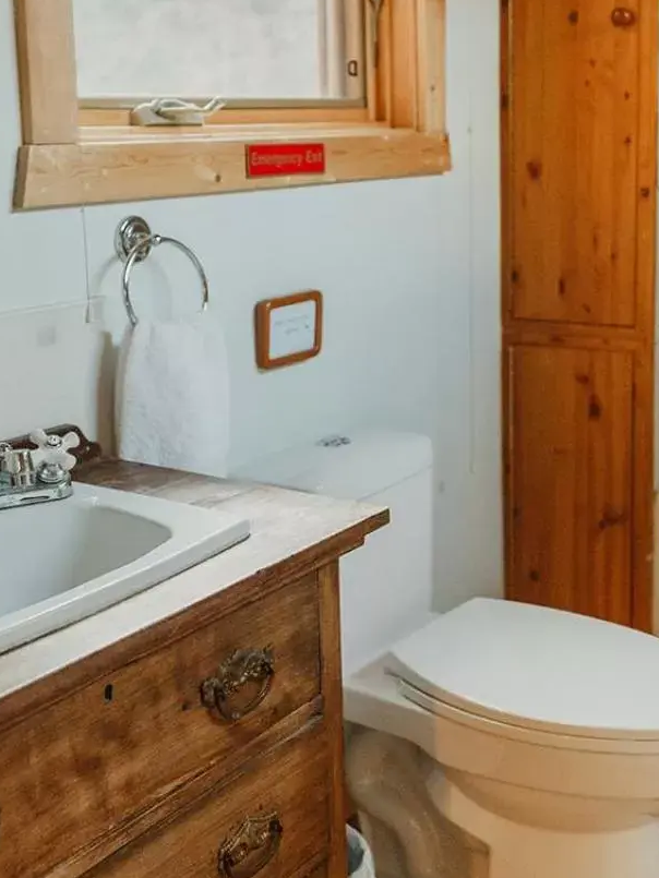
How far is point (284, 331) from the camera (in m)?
1.938
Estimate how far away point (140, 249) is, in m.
1.688
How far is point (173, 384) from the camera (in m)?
1.625
